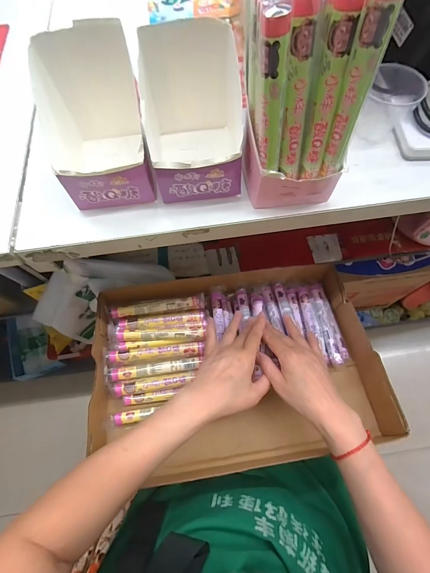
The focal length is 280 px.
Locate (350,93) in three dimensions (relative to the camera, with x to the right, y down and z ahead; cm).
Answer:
(9.5, -13.6, 19.9)

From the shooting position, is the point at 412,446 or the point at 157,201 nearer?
the point at 157,201

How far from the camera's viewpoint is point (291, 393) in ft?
1.145

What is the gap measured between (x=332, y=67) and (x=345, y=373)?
1.380ft

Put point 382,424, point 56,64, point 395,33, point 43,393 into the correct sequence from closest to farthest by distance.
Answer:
point 56,64 → point 395,33 → point 382,424 → point 43,393

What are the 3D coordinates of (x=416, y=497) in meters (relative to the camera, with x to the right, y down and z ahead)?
(0.664, 0.697, 0.928)

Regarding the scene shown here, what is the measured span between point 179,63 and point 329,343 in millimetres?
428

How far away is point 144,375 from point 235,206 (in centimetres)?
29.1

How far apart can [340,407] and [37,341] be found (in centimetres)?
101.5

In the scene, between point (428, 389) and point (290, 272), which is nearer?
point (290, 272)

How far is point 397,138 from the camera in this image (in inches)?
12.37

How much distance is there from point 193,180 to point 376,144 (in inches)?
8.69

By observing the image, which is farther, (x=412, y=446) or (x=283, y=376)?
(x=412, y=446)

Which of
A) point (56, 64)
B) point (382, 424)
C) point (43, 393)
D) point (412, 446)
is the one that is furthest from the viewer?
point (43, 393)

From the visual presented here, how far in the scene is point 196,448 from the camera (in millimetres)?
401

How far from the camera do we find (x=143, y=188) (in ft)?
0.908

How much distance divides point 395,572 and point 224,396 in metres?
0.223

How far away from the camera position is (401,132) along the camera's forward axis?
12.17 inches

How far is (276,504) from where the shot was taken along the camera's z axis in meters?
0.338

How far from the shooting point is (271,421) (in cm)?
43.3

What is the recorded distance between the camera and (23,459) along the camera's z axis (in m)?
1.095

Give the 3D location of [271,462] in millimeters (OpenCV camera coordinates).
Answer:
(79, 249, 398)

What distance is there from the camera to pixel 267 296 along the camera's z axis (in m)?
0.492
